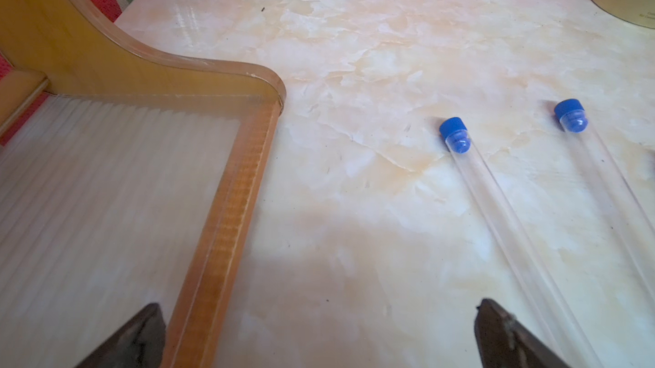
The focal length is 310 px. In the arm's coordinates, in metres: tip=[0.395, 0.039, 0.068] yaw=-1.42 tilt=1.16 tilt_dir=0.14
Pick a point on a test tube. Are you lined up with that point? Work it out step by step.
Test tube: pixel (561, 332)
Going straight down, the gripper lands at: (312, 345)
Error right in the picture ≈ 0.118 m
Error up in the picture ≈ 0.004 m
Picture right, in the arm's axes = (cos(yaw), sin(yaw)) = (cos(-1.42), sin(-1.42)) = (0.150, -0.989)
Picture up, in the arm's axes = (-sin(yaw), cos(yaw)) = (0.989, 0.150)
Move = error right · picture right + error up · picture up = 0.118 · (0.150, -0.989) + 0.004 · (0.989, 0.150) = (0.022, -0.116) m
New position = tip + move = (0.395, 0.039) + (0.022, -0.116) = (0.417, -0.077) m
Length of the move = √(0.022² + (-0.116)²) = 0.118 m
Lined up (within 0.02 m)? 0.118 ≥ 0.02, so no
